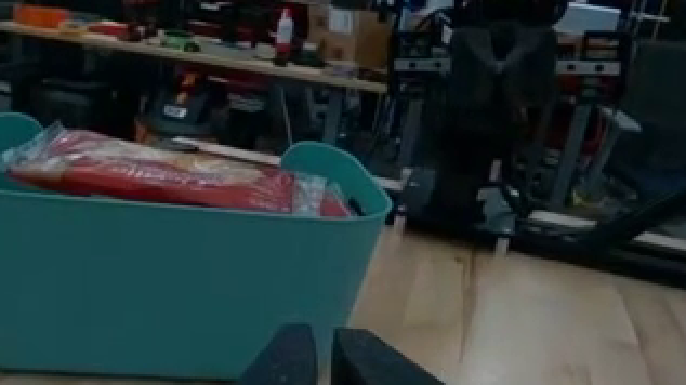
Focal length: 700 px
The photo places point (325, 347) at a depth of four hundred thirty-seven millimetres.
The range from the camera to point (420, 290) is six hundred millimetres.
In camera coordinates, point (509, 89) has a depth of five hundred fifty-seven millimetres.
